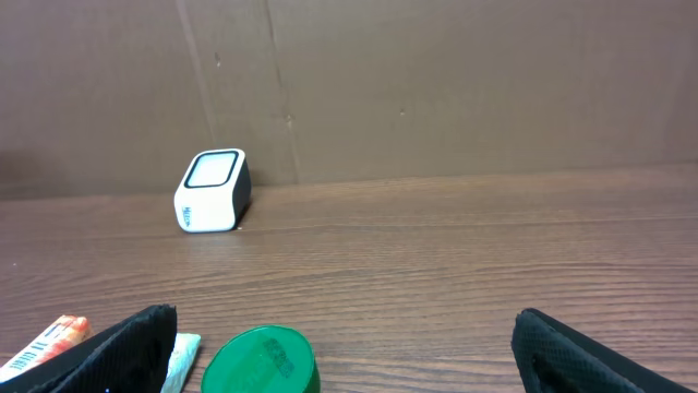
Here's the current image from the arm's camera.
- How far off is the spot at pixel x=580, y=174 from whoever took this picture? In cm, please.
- approx. 56.7 cm
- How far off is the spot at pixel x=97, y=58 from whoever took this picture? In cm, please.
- approx. 60.0 cm
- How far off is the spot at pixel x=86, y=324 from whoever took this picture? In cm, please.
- approx. 30.9 cm
